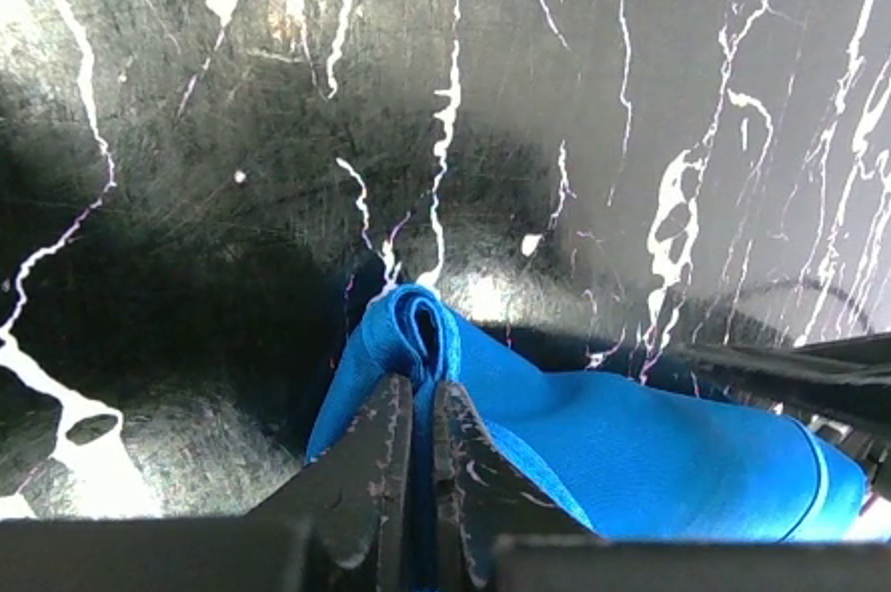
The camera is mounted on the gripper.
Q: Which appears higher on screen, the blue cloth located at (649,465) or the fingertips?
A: the fingertips
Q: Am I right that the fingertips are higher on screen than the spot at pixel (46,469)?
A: yes
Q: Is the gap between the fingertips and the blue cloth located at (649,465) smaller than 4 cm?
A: no
